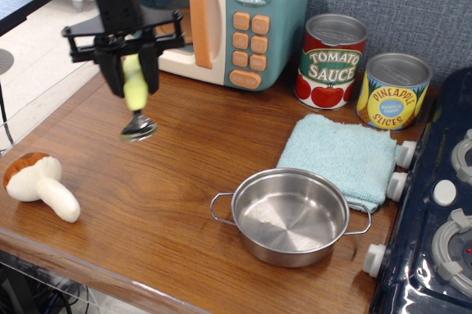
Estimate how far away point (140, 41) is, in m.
0.434
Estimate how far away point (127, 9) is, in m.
0.402
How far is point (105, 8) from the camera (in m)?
0.400
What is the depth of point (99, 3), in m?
0.396
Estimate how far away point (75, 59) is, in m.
0.438
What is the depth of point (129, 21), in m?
0.410
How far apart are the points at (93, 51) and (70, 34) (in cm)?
2.4
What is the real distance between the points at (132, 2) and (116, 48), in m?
0.048
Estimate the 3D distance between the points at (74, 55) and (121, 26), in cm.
5.3
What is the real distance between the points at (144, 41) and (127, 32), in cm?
2.2
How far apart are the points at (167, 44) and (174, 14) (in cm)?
2.6
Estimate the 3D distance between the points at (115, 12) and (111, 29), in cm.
1.6
